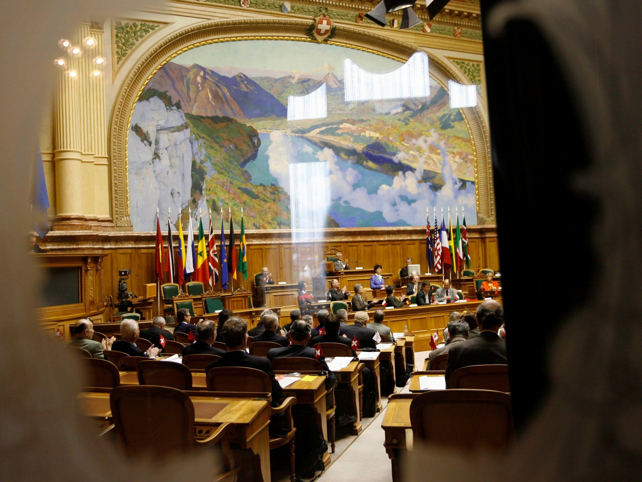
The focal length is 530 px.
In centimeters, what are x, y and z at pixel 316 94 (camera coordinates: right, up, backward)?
(-11, 365, -1326)

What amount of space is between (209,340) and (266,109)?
939cm

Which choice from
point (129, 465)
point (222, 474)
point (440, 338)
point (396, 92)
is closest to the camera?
point (129, 465)

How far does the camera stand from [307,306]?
9887 millimetres

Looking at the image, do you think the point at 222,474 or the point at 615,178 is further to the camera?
the point at 222,474

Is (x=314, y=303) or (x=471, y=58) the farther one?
(x=314, y=303)

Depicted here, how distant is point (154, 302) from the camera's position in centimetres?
1012

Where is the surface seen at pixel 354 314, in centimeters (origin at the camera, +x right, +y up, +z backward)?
(55, -120, -875)

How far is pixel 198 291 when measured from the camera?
1027cm

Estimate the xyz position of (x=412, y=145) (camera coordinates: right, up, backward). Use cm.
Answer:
(230, 241, -1344)

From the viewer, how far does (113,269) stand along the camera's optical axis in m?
10.1

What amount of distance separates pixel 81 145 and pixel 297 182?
531 cm

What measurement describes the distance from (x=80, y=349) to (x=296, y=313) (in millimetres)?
5297

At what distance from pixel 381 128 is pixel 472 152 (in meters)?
4.34

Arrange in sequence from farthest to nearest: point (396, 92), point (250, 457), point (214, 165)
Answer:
point (396, 92) → point (214, 165) → point (250, 457)

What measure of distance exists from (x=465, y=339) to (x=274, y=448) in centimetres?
170

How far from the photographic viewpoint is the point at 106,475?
745 mm

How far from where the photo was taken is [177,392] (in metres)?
1.21

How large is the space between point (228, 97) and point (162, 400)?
11791 millimetres

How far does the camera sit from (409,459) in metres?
0.74

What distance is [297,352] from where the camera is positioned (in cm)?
419

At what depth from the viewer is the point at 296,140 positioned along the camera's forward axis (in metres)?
13.1
